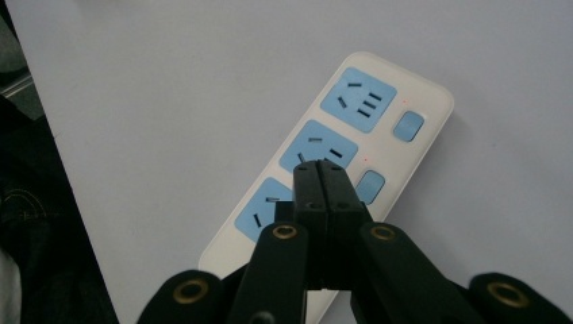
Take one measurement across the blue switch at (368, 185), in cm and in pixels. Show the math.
True span ≈ 1.1 cm
Edges: (360, 180), (378, 192)
Span in the image = √((378 − 360)² + (192 − 180)²) = 22 px
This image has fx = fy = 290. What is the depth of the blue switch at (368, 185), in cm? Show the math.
Depth = focal length × true span ÷ span in the image = 290 × 1.1 ÷ 22 = 14.5 cm
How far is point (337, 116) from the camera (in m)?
0.171
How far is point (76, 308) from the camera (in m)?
0.285
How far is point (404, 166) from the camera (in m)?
0.157
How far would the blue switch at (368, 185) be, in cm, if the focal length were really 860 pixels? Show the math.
Depth = focal length × true span ÷ span in the image = 860 × 1.1 ÷ 22 = 43.0 cm
